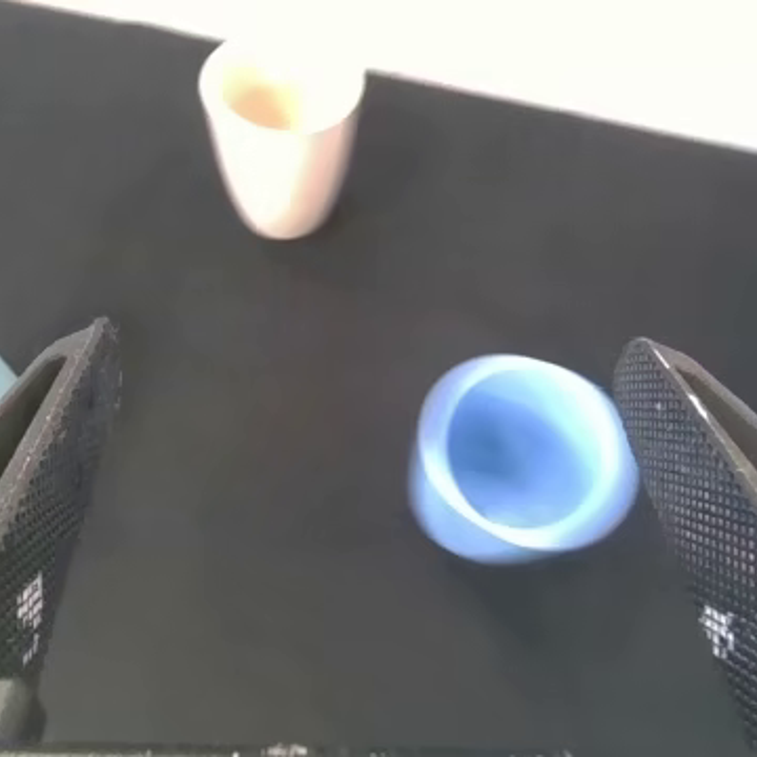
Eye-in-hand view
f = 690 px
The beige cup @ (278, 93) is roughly 7 centimeters across.
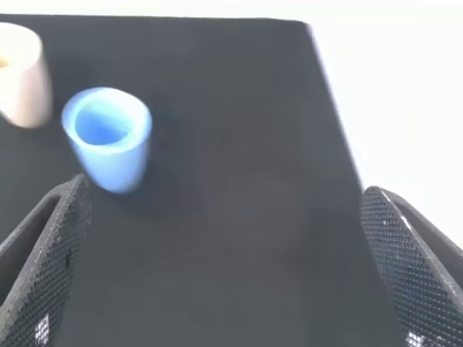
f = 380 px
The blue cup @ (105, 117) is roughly 8 centimeters across.
